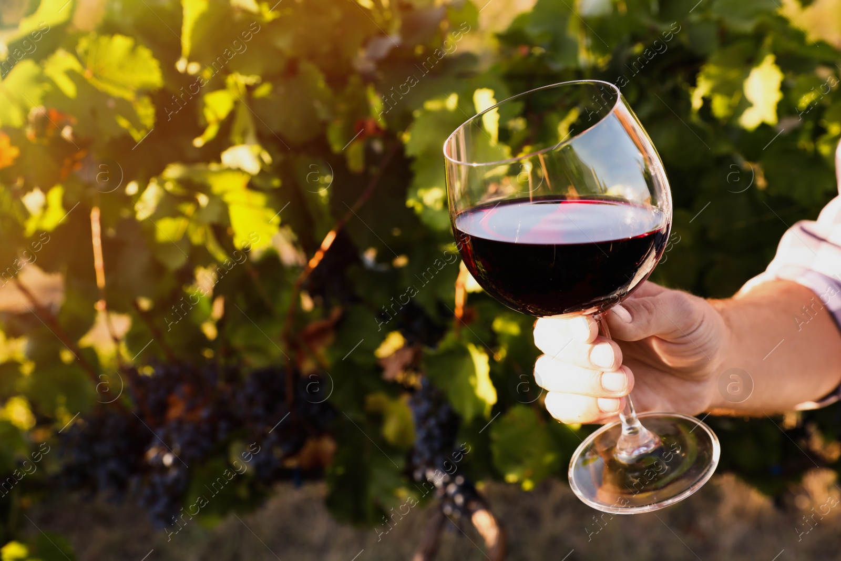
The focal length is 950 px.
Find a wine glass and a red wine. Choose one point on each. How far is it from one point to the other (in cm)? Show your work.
Wine glass: pixel (575, 255), depth ≈ 43.6 cm
Red wine: pixel (561, 252), depth ≈ 43.6 cm
Offset across the image ≈ 0.7 cm
Depth offset = 43.6 − 43.6 = 0.0 cm
Total distance = √(offset across the image² + depth offset²) = √(0.7² + 0.0²) = 0.7 cm
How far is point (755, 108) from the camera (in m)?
0.594
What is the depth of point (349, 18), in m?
0.638
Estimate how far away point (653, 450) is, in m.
0.529
